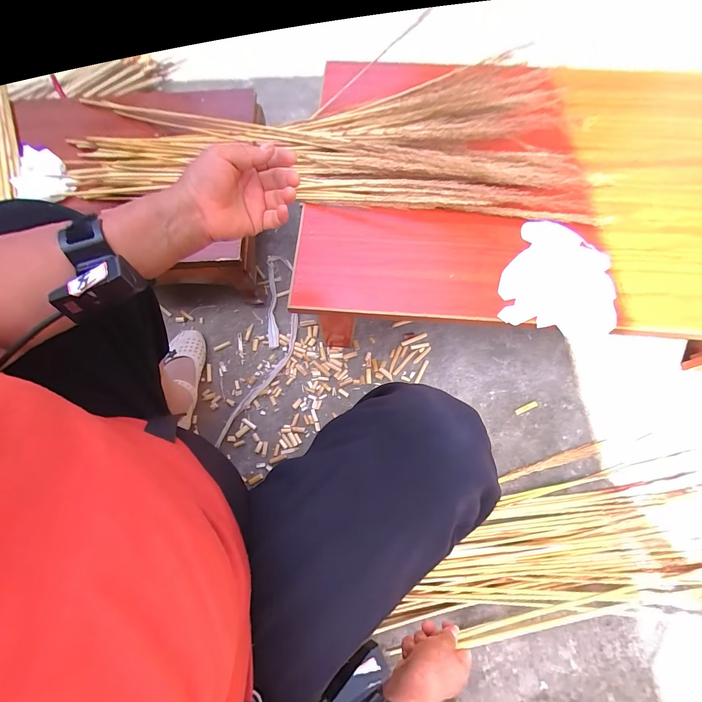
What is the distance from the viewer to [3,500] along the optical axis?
17.0cm

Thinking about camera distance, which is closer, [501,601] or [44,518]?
[44,518]

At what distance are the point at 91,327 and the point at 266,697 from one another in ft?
1.276

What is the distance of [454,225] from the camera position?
0.522m

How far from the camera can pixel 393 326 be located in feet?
2.433

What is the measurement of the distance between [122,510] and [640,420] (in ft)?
2.874

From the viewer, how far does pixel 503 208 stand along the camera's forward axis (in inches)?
20.14

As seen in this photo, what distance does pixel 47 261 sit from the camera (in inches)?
11.24

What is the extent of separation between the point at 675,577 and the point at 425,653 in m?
0.510

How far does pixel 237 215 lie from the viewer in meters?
0.342

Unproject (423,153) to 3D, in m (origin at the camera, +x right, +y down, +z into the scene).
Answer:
(0.112, -0.303, 0.501)

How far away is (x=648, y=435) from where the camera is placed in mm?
663

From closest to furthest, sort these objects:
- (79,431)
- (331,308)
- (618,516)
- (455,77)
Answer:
(79,431) < (331,308) < (455,77) < (618,516)

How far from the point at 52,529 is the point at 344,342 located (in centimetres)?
57.9

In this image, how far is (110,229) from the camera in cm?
31.2

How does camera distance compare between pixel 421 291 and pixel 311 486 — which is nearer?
pixel 311 486

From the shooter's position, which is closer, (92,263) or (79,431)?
(79,431)

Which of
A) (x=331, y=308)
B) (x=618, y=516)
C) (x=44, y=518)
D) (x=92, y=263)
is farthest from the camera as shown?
(x=618, y=516)

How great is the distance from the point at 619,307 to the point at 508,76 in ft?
1.334

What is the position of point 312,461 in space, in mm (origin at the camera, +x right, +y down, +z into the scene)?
(-37, 108, 319)

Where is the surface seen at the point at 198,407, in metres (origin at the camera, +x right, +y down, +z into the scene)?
(-0.328, 0.122, 0.702)

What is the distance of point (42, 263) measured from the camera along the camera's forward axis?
0.284 meters

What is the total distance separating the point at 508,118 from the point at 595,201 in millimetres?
192
